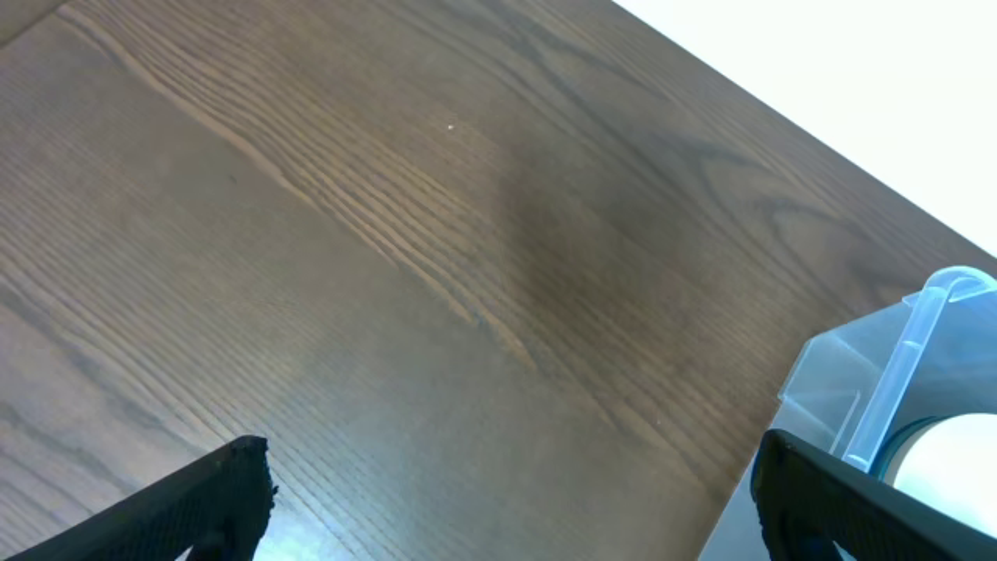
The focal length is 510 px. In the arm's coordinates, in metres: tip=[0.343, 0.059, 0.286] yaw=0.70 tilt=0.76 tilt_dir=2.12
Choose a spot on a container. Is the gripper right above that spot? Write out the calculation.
Container: pixel (898, 368)
Going straight down, the gripper lands at: (439, 440)
Gap right in the image ≈ 0.257 m
Gap up in the image ≈ 0.044 m
Image right, in the arm's axes = (cos(yaw), sin(yaw)) = (cos(0.70), sin(0.70)) = (0.765, 0.644)
Image up, in the arm's axes = (-sin(yaw), cos(yaw)) = (-0.644, 0.765)
Move = gap right · image right + gap up · image up = 0.257 · (0.765, 0.644) + 0.044 · (-0.644, 0.765) = (0.168, 0.199) m
Goal = tip + move = (0.343, 0.059) + (0.168, 0.199) = (0.511, 0.258) m
Length of the move = √(0.168² + 0.199²) = 0.260 m
Lined up (within 0.02 m)? 0.260 ≥ 0.02, so no
